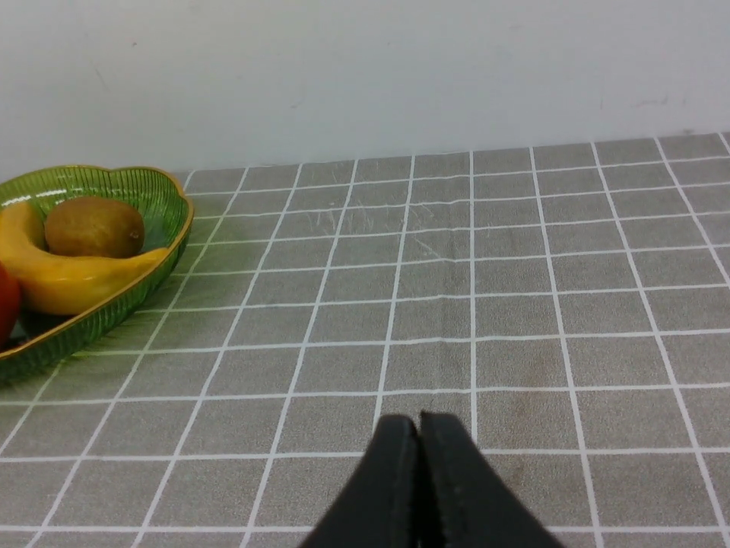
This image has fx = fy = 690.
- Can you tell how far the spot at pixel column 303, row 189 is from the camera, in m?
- About 0.556m.
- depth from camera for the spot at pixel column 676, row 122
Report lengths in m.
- About 0.542m.
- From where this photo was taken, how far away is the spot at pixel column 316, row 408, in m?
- About 0.348m.
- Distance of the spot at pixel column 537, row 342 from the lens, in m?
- About 0.368m.
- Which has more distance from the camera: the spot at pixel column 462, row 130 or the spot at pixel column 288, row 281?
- The spot at pixel column 462, row 130.
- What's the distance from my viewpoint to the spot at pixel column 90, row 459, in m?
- About 0.340m.
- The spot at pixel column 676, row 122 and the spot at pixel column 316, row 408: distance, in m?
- About 0.383m.
